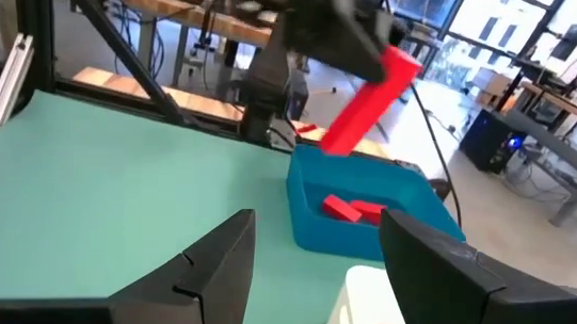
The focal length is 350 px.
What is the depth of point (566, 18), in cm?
364.1
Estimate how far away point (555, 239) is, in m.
2.524
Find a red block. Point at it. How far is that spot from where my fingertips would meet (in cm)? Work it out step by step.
Where the fingertips would meet: pixel (325, 226), depth ≈ 10.9 cm
Red block: pixel (336, 208), depth ≈ 55.9 cm
Forward = object depth - fingertip depth = 55.9 - 10.9 = 45.0 cm
Right of the fingertips ≈ 6.1 cm
Down from the fingertips ≈ 4.7 cm
Distance = sqrt(forward^2 + right^2 + down^2) = sqrt(45.0^2 + 6.1^2 + 4.7^2) = 45.7 cm
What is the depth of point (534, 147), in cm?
322.7
